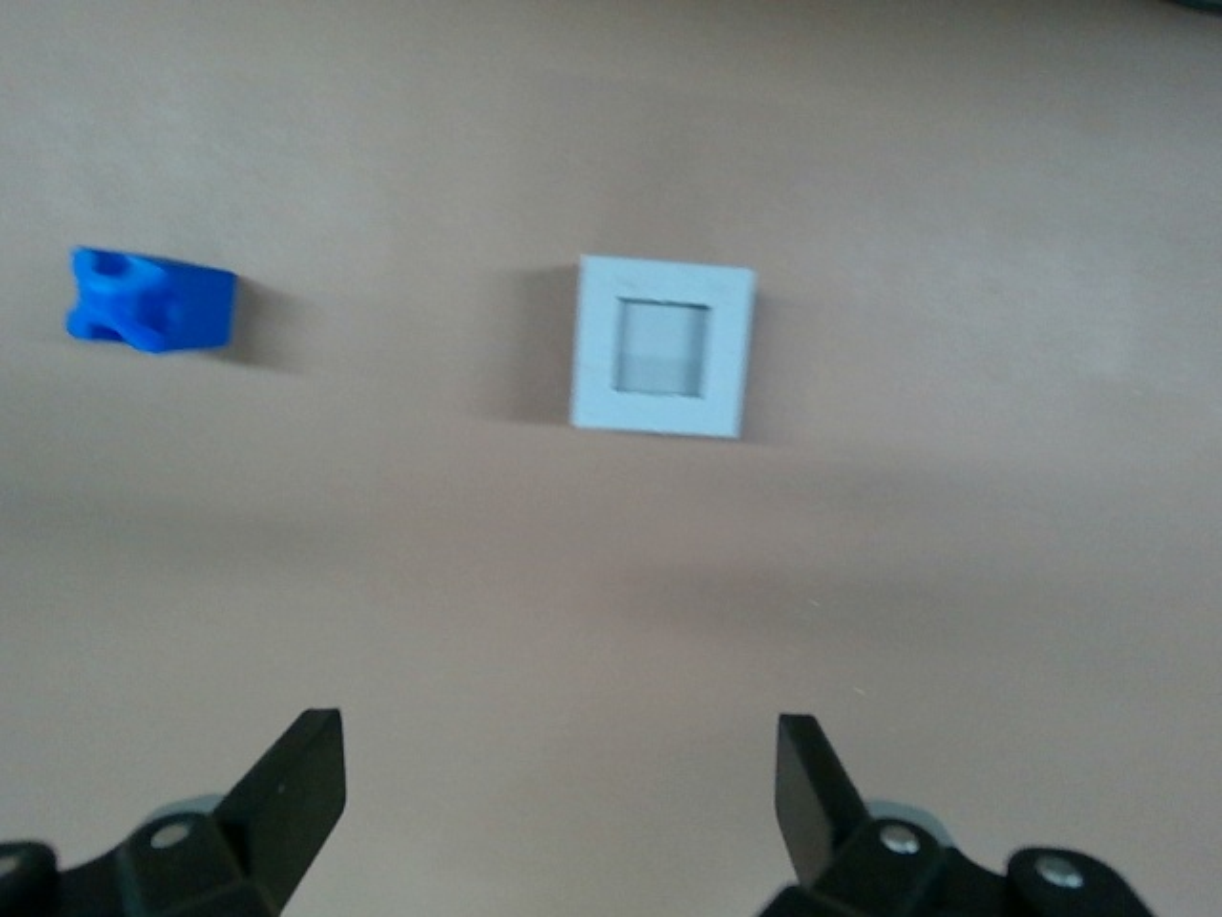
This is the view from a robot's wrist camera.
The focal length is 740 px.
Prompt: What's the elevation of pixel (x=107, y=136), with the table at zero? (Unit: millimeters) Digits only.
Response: 0

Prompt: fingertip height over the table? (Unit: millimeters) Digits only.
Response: 325

